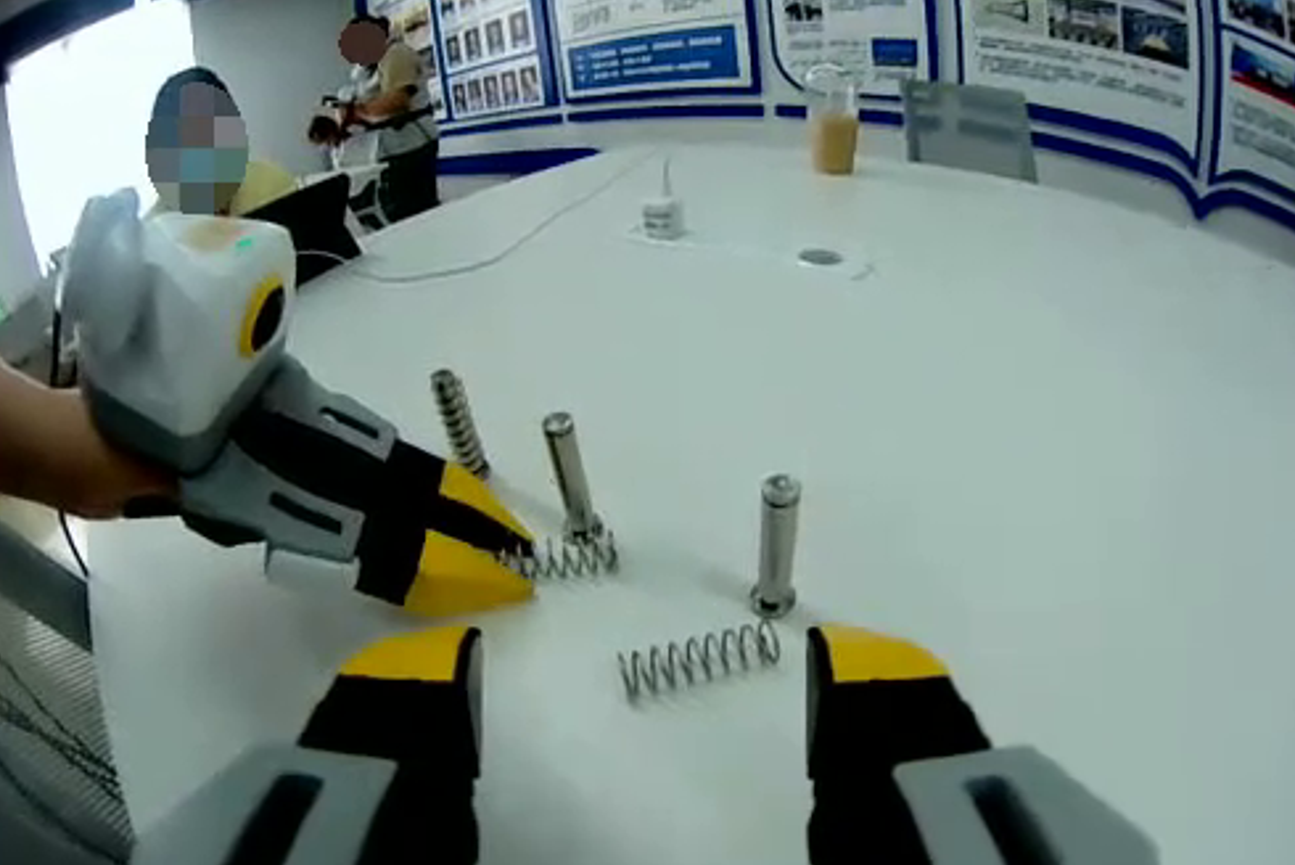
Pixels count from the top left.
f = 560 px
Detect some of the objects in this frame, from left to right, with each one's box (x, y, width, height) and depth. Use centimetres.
black laptop: [246, 172, 116, 114]; 62.3 cm
metal bolt: [542, 413, 58, 124]; 19.6 cm
white power adapter: [642, 159, 42, 82]; 54.0 cm
metal bolt: [751, 474, 50, 145]; 17.8 cm
plastic cup: [806, 63, 53, 112]; 74.0 cm
gray chair: [901, 79, 138, 104]; 134.8 cm

